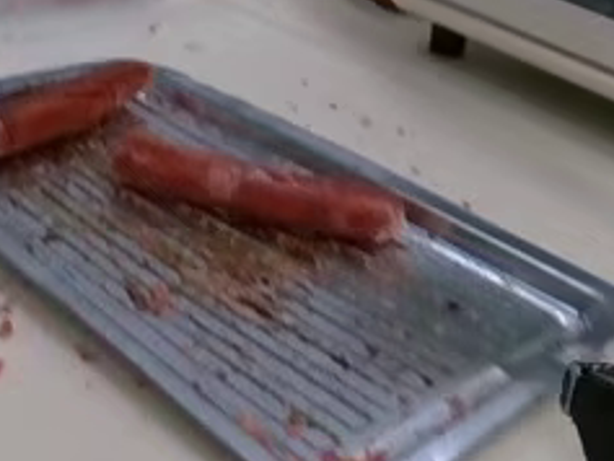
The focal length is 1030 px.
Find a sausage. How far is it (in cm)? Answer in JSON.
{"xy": [353, 211], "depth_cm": 32.4}
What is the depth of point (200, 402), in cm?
25.0
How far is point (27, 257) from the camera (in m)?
0.291
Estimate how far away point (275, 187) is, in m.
0.327
